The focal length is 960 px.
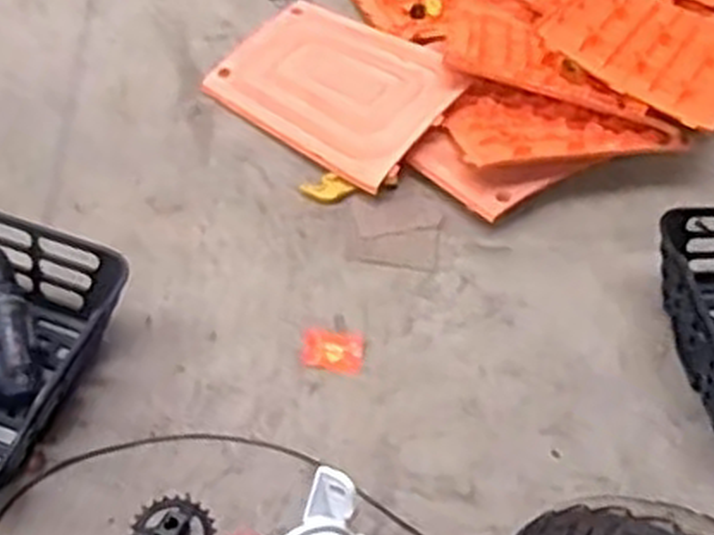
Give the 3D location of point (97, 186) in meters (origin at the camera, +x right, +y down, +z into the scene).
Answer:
(-0.350, -0.105, 1.297)

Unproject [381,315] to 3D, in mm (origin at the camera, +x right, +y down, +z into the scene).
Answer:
(28, 63, 1203)

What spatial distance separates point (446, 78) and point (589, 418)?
1.773ft

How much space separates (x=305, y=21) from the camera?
4.925 feet

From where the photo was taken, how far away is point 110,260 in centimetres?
106.3

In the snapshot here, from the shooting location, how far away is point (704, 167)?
1408 millimetres

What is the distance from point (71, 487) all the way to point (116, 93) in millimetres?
661

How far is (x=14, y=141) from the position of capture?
4.381 feet

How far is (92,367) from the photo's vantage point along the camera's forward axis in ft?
3.609

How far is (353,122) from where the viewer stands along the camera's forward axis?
138.0 centimetres

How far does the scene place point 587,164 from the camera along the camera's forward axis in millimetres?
1333

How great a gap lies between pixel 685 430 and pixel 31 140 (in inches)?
36.85

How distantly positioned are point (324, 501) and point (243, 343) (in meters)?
0.797

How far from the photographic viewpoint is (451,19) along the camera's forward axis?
4.975 feet

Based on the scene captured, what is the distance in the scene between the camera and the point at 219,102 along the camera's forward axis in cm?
141.8

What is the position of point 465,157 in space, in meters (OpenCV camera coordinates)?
(0.141, -0.141, 1.309)

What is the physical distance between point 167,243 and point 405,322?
0.319 m
